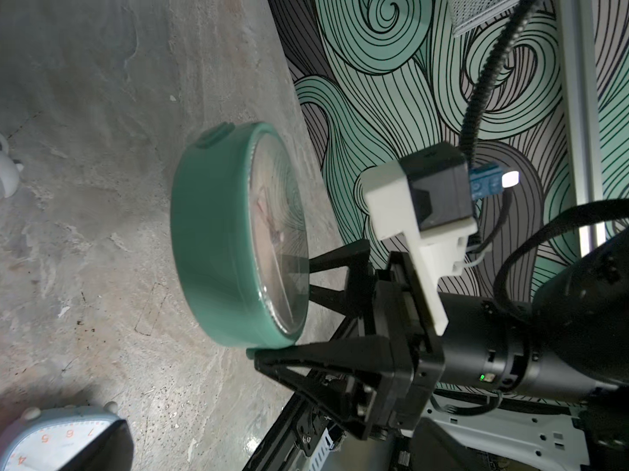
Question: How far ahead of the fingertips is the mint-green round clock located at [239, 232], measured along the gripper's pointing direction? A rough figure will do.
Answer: 6 centimetres

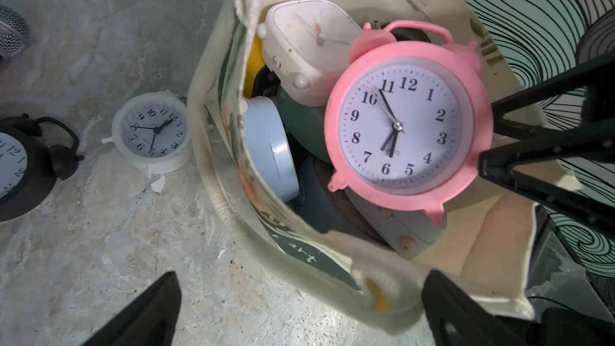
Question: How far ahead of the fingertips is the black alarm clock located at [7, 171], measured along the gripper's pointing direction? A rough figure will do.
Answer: 14 centimetres

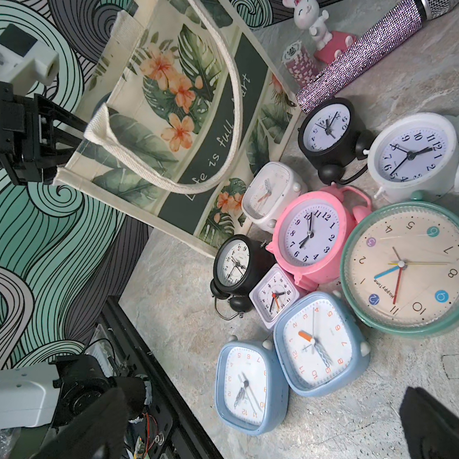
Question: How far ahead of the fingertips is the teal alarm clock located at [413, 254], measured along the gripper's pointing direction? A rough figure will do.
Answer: 18 centimetres

